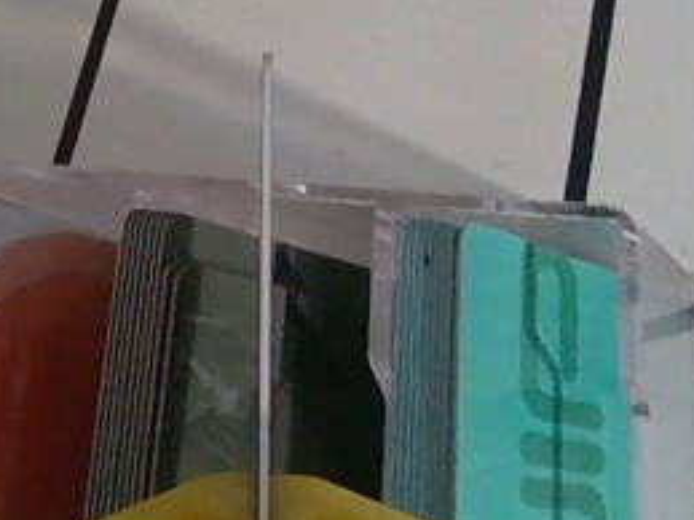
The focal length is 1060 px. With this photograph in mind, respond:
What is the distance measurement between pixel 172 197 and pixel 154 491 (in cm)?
7.5

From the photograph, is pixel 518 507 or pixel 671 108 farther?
pixel 671 108

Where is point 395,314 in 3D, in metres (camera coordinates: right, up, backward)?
(0.006, -0.007, -0.143)

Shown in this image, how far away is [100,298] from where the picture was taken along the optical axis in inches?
5.49

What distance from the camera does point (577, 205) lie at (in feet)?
0.650

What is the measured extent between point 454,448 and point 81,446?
0.154ft

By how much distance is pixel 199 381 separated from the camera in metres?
0.137

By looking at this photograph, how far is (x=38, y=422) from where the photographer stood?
131mm

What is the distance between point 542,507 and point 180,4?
4.98 inches

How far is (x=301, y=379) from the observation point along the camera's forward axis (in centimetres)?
14.8

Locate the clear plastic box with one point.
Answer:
(676, 390)

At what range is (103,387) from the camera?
0.443 ft

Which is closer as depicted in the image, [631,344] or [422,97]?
[631,344]

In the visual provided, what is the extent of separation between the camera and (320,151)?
0.205m

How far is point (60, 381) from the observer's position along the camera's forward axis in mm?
134

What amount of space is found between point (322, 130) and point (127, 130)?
0.040 meters

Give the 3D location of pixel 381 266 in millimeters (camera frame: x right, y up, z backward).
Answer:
(4, -1, -145)

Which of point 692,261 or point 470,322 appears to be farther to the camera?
point 692,261
